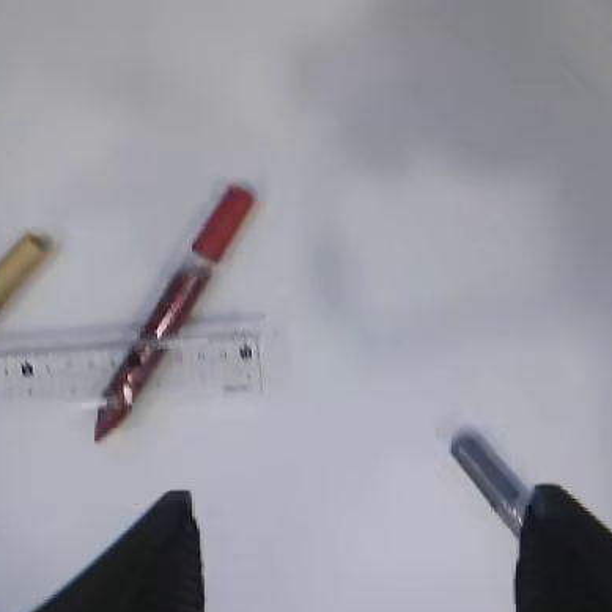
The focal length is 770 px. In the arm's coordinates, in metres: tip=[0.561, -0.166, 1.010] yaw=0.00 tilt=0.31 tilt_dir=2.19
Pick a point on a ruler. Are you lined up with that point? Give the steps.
Ruler: pixel (210, 362)
Going straight down, the gripper lands at: (434, 321)
Error right in the image ~ -0.099 m
Error up in the image ~ -0.020 m
Image right, in the arm's axes = (cos(yaw), sin(yaw)) = (cos(0.00), sin(0.00)) = (1.000, 0.000)
Image up, in the arm's axes = (-sin(yaw), cos(yaw)) = (0.000, 1.000)
Move = error right * image right + error up * image up = -0.099 * (1.000, 0.000) + (-0.020) * (0.000, 1.000) = (-0.099, -0.020) m
New position = tip + move = (0.561, -0.166) + (-0.099, -0.020) = (0.462, -0.186) m
Length of the move = sqrt((-0.099)**2 + (-0.020)**2) = 0.101 m
Lined up (within 0.02 m)? 0.101 >= 0.02, so no
